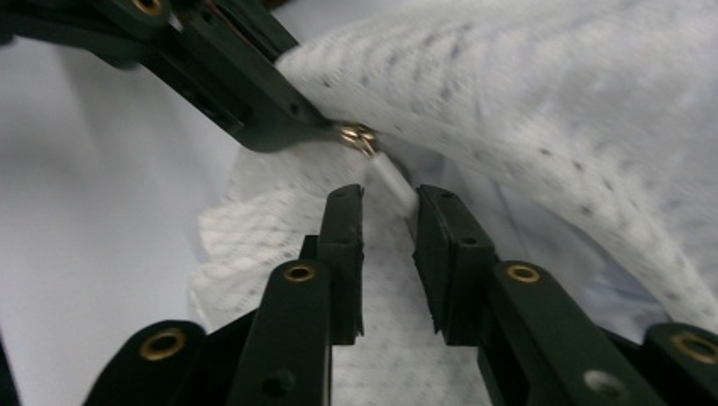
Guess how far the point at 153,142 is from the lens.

about 6.7 inches

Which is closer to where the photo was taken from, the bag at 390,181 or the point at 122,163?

the bag at 390,181

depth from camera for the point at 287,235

about 5.4 inches

